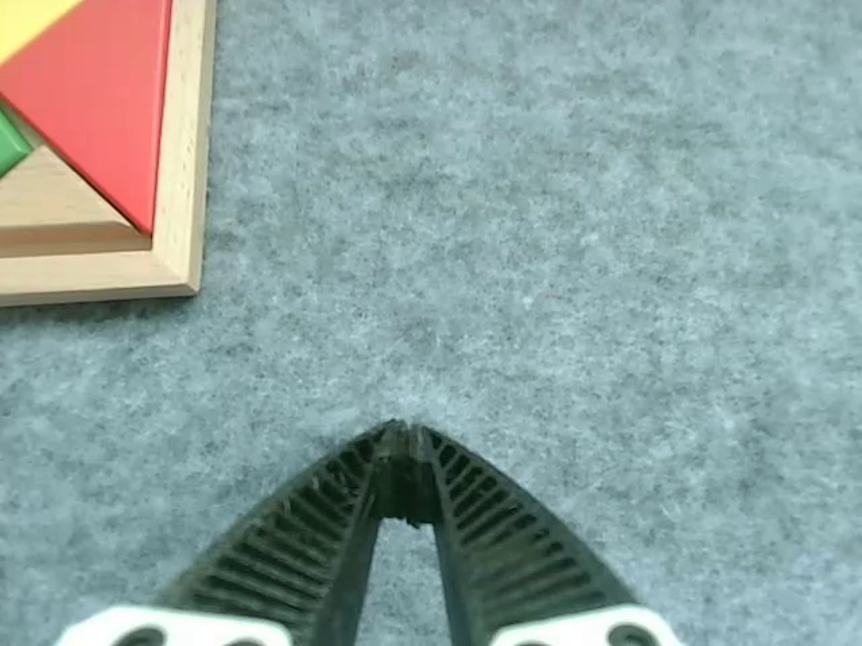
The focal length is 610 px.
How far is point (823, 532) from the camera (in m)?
0.143
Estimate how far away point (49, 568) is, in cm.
13.9
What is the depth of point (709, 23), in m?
0.184
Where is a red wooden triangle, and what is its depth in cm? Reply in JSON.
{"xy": [85, 84], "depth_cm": 16.4}
